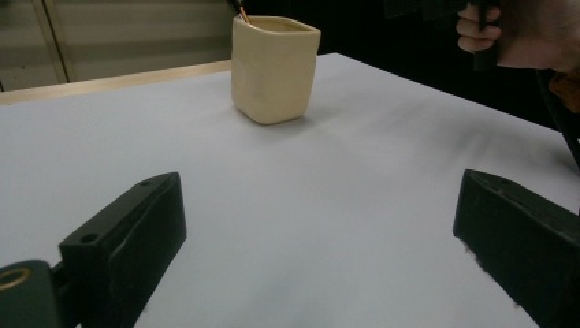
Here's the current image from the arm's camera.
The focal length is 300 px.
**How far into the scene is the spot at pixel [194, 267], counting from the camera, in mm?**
The spot at pixel [194, 267] sits about 195 millimetres away.

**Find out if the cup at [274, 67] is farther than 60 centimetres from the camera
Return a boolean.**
False

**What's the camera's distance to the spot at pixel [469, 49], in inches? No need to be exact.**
About 14 inches from the camera.

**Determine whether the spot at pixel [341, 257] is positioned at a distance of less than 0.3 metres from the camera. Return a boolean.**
True

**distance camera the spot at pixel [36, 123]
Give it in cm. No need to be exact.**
30 centimetres or so.

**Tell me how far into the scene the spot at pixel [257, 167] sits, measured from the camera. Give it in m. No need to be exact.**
It's 0.30 metres away.

